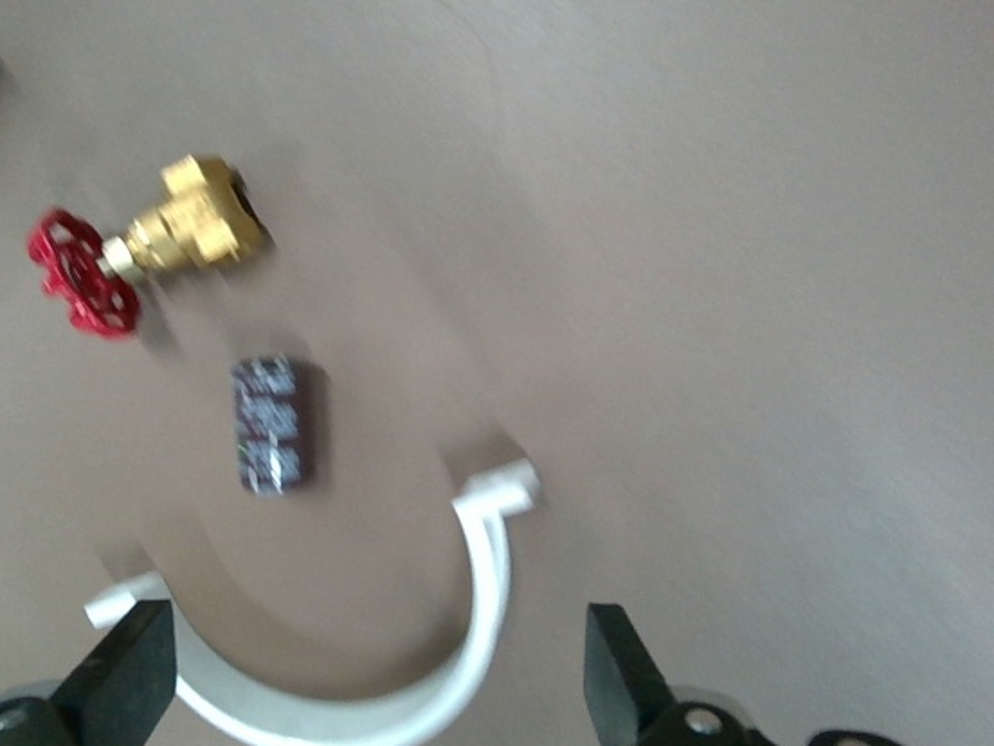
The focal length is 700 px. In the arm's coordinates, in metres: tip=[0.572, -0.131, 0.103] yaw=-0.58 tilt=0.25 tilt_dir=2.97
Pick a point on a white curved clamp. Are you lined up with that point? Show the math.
White curved clamp: at (296, 728)
Spot straight below the gripper: (460, 488)
Offset right in the image ≈ -0.067 m
Offset up in the image ≈ -0.104 m
Image right, in the arm's axes = (cos(yaw), sin(yaw)) = (cos(-0.58), sin(-0.58)) = (0.836, -0.548)
Image up, in the arm's axes = (-sin(yaw), cos(yaw)) = (0.548, 0.836)
Move = offset right × image right + offset up × image up = -0.067 × (0.836, -0.548) + (-0.104) × (0.548, 0.836) = (-0.113, -0.050) m
Target = tip + move = (0.572, -0.131) + (-0.113, -0.050) = (0.459, -0.181) m
Length of the move = √((-0.113)² + (-0.050)²) = 0.124 m
Lined up (within 0.02 m)? 0.124 ≥ 0.02, so no
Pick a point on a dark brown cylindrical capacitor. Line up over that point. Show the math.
Dark brown cylindrical capacitor: at (271, 386)
Spot straight below the gripper: (460, 488)
Offset right in the image ≈ -0.064 m
Offset up in the image ≈ 0.043 m
Image right, in the arm's axes = (cos(yaw), sin(yaw)) = (cos(-0.58), sin(-0.58)) = (0.836, -0.548)
Image up, in the arm's axes = (-sin(yaw), cos(yaw)) = (0.548, 0.836)
Move = offset right × image right + offset up × image up = -0.064 × (0.836, -0.548) + 0.043 × (0.548, 0.836) = (-0.030, 0.071) m
Target = tip + move = (0.572, -0.131) + (-0.030, 0.071) = (0.542, -0.060) m
Length of the move = √((-0.030)² + 0.071²) = 0.077 m
Lined up before the move (within 0.02 m)? 0.077 ≥ 0.02, so no
